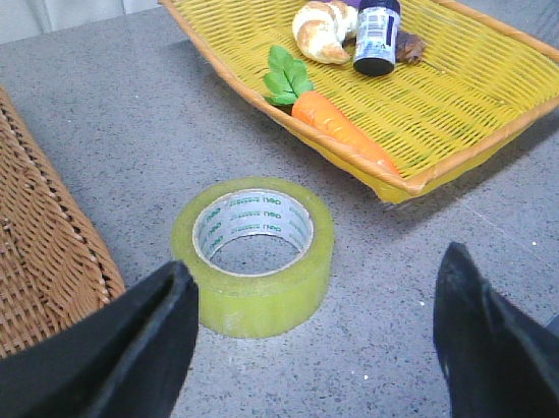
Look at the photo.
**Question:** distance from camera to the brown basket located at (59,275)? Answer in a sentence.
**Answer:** The brown basket located at (59,275) sits about 315 millimeters away.

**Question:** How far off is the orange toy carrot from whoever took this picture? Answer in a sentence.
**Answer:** Its depth is about 492 millimeters.

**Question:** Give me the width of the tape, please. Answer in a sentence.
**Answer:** I'd say 101 millimeters.

